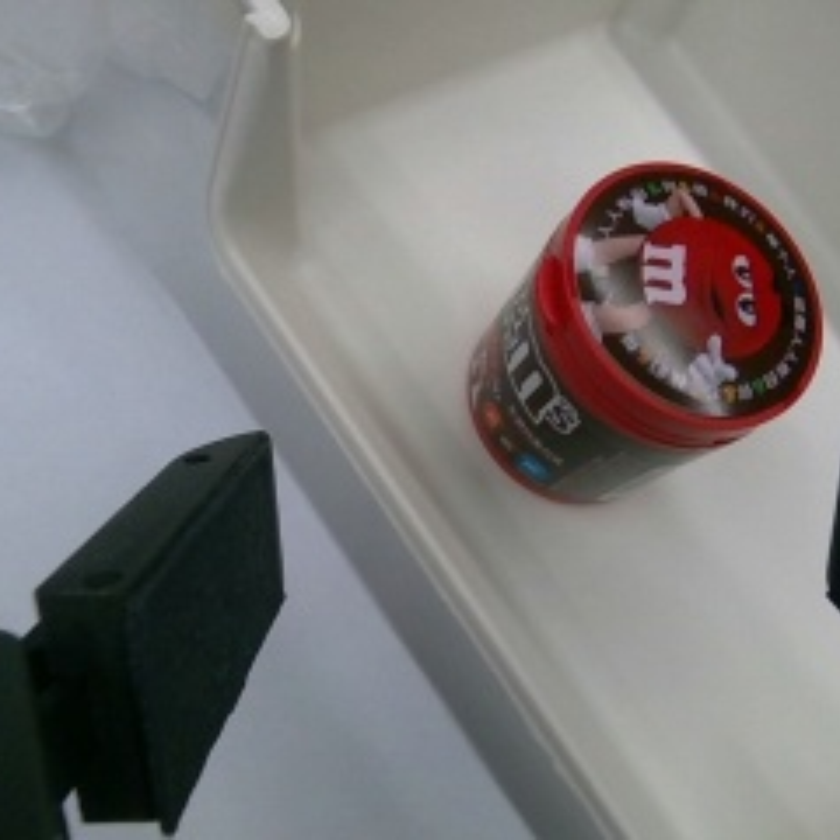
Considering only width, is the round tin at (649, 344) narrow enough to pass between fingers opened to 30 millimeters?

no

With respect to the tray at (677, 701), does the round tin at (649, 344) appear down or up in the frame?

up

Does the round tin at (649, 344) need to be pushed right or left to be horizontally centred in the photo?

left

